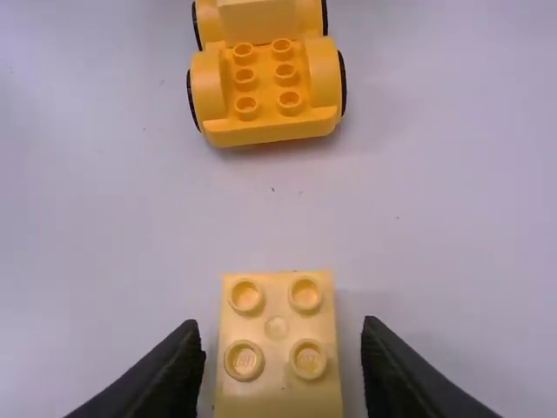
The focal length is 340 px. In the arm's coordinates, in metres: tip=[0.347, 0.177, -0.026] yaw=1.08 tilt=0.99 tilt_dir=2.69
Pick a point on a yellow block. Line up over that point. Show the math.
Yellow block: at (277, 361)
Going straight down, the gripper lands at: (282, 338)
Error right in the image ≈ -0.001 m
Error up in the image ≈ -0.007 m
Image right, in the arm's axes = (cos(yaw), sin(yaw)) = (cos(1.08), sin(1.08)) = (0.471, 0.882)
Image up, in the arm's axes = (-sin(yaw), cos(yaw)) = (-0.882, 0.471)
Move = error right × image right + error up × image up = -0.001 × (0.471, 0.882) + (-0.007) × (-0.882, 0.471) = (0.006, -0.004) m
New position = tip + move = (0.347, 0.177) + (0.006, -0.004) = (0.353, 0.173) m
Length of the move = √(0.006² + (-0.004)²) = 0.007 m
Already lined up (within 0.02 m)? 0.007 < 0.02, so yes
